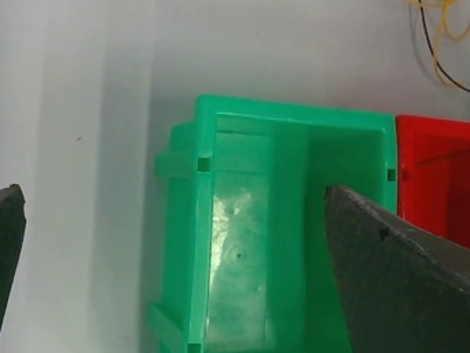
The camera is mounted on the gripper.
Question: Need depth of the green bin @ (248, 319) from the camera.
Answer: 34.6cm

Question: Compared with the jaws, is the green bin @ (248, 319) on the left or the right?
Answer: right

